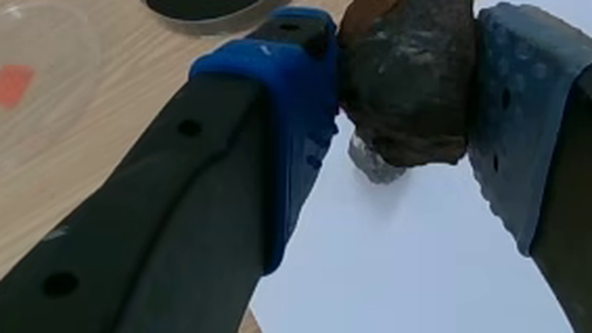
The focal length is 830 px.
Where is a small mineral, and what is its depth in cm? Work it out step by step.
Position in the image: (408, 30)
Endpoints: (342, 63), (473, 63)
Size in the image = 473 − 342 = 131 px
True size ≈ 2.1 cm
Distance from the camera = focal length × true size / size in the image = 830 × 2.1 / 131 = 13.3 cm
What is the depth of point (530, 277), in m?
0.27
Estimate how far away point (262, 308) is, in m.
0.28
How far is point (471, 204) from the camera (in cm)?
28.4
